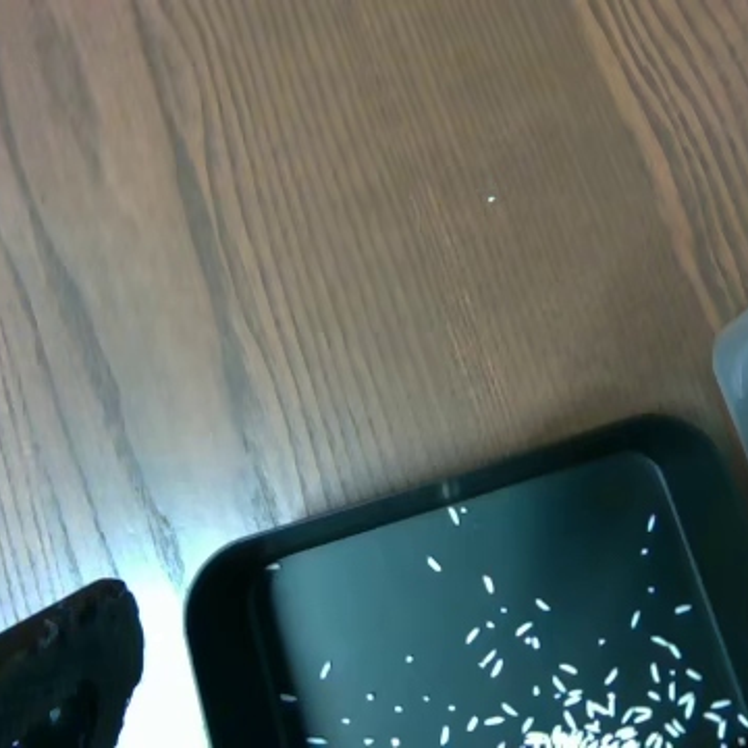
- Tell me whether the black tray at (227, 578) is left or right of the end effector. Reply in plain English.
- I'm going with left.
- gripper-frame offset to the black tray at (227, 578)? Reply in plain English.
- Go 0.081 meters left, 0.105 meters down and 0.120 meters forward.
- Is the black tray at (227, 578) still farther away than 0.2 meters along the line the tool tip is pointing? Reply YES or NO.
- NO
